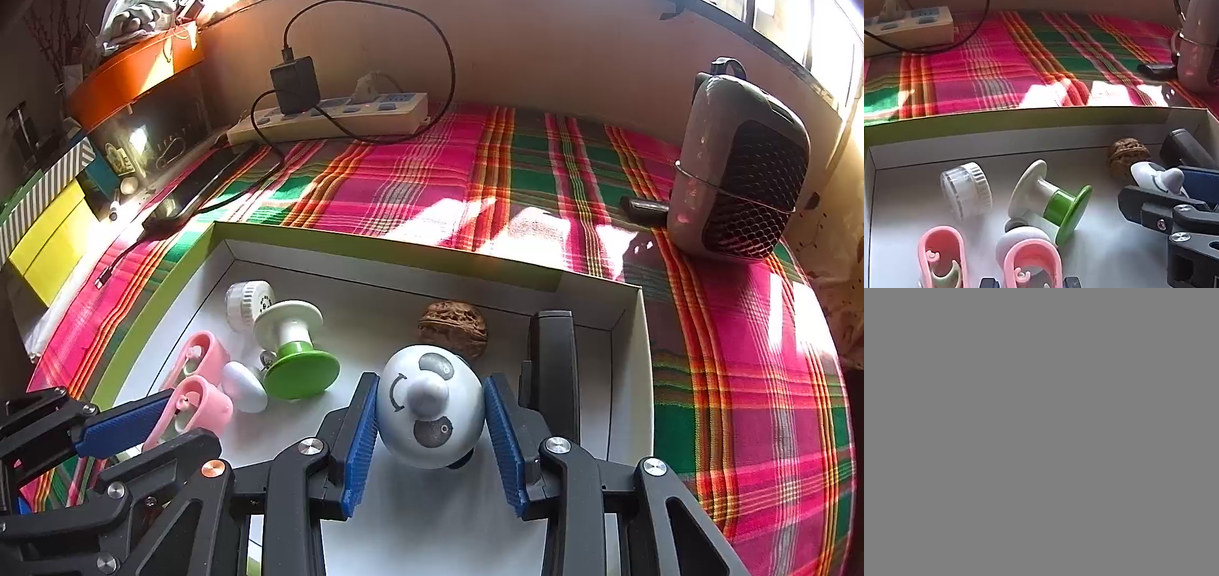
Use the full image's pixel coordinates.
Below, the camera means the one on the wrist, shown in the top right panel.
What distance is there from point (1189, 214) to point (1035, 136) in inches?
4.40

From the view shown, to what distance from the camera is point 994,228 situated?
166 mm

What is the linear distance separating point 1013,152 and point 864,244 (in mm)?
106

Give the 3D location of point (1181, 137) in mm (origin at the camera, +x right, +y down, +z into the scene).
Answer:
(94, -7, 208)

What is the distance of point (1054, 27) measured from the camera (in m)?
0.427

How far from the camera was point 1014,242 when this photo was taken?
133mm

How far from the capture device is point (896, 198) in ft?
0.564

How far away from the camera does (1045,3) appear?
0.478 metres

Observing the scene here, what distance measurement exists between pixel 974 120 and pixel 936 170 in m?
0.039

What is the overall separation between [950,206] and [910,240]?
1.08 inches

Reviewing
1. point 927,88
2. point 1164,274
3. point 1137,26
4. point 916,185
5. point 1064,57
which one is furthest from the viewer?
point 1137,26

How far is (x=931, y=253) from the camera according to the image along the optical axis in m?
0.132

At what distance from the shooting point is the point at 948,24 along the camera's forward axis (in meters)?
0.335

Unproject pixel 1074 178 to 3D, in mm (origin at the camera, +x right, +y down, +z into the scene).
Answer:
(21, 21, 201)

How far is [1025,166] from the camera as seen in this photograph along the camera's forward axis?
0.667 ft

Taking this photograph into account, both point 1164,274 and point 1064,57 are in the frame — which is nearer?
point 1164,274

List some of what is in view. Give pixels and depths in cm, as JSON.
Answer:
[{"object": "pink clip", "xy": [1032, 284], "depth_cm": 12.1}]

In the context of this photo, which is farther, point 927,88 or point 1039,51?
point 1039,51
